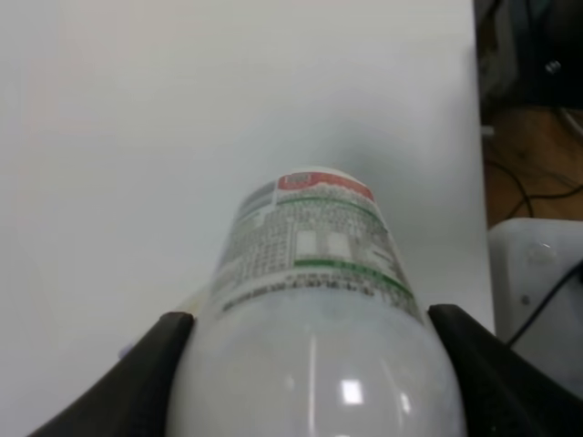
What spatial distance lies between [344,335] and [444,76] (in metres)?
0.418

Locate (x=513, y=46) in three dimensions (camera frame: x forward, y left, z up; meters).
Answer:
(0.420, -0.164, 0.130)

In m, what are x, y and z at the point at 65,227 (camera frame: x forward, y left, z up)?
(0.374, 0.153, -0.005)

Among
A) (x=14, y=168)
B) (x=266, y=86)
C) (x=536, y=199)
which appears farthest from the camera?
(x=536, y=199)

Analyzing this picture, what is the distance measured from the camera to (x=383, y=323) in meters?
0.087

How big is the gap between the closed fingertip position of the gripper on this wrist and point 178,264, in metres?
0.269

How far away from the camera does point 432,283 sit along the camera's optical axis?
15.63 inches

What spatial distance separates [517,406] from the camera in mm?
74

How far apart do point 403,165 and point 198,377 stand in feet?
1.180

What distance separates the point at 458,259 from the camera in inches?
16.02

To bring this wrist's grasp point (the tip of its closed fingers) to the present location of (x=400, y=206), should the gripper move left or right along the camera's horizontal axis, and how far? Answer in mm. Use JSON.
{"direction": "right", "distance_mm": 76}

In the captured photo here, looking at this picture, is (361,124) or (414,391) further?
(361,124)

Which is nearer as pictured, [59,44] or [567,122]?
[59,44]

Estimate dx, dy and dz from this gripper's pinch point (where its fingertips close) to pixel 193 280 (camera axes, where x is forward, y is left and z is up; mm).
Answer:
(254, 71, -13)

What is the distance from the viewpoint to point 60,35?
1.395 feet

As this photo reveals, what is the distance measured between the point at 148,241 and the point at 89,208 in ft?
0.150

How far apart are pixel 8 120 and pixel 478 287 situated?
0.354 m

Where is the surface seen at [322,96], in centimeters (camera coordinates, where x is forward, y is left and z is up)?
(43.8, -2.3, 9.7)

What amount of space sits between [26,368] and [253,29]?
29.7cm

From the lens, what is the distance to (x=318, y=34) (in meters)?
0.458

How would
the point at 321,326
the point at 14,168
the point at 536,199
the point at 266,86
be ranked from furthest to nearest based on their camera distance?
the point at 536,199, the point at 266,86, the point at 14,168, the point at 321,326

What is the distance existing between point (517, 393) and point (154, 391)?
5.1cm

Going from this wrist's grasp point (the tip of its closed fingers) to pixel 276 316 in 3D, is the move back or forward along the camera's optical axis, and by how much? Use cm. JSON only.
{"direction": "back", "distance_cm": 3.4}

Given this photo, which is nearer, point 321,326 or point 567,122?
point 321,326

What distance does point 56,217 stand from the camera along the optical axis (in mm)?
375

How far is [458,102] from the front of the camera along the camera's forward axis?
0.454 metres

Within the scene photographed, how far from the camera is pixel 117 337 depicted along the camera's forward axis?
354 mm
